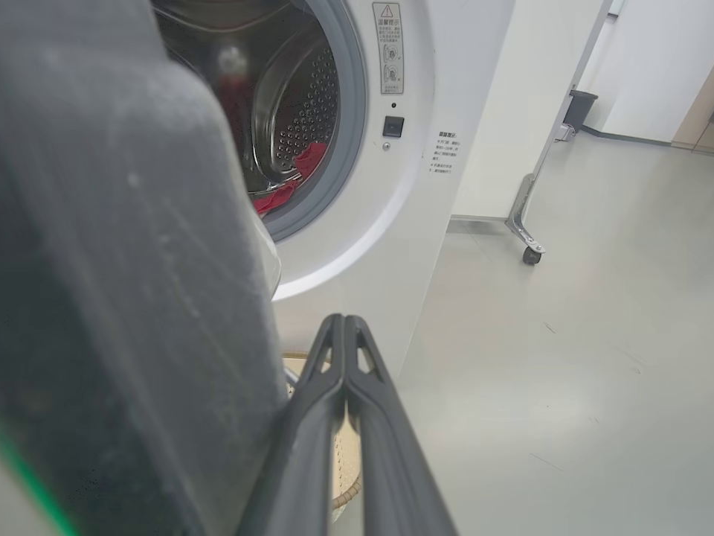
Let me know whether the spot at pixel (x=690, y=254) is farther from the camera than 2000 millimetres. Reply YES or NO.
NO
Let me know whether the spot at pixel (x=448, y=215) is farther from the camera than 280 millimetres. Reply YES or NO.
YES
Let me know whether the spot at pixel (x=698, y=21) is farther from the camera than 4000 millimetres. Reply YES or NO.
NO
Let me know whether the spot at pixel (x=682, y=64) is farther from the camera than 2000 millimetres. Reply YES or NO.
YES
